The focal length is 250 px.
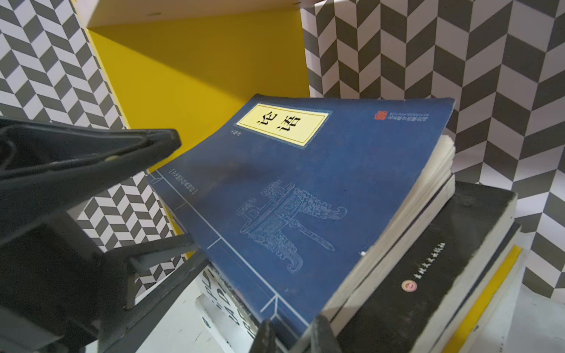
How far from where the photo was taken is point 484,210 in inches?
5.64

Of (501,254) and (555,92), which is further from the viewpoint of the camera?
(555,92)

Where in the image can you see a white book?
(220,306)

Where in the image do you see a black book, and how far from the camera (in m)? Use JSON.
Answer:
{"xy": [422, 267], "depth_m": 0.127}

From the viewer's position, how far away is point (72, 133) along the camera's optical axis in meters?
0.108

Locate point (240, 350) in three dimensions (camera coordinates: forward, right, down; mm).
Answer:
(176, -31, 116)

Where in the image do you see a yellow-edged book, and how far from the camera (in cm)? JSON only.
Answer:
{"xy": [461, 324], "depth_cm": 13.7}

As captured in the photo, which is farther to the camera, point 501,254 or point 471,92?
point 471,92

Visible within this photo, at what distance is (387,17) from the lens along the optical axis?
0.956ft

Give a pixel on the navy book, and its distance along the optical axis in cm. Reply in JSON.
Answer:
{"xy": [309, 189], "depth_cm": 13.9}

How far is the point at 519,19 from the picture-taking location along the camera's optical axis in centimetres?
22.6

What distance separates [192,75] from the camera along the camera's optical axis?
21.5cm

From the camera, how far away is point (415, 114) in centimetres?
15.5

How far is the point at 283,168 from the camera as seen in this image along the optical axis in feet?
0.520

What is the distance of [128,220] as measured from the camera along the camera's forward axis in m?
0.500

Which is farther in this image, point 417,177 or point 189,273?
point 189,273

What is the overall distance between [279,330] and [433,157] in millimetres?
111

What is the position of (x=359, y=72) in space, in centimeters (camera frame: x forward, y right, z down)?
(33.7, 9.7, -12.4)

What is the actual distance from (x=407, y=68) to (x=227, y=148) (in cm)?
22.6

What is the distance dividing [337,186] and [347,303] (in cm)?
5.3

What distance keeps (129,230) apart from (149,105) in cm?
41.3
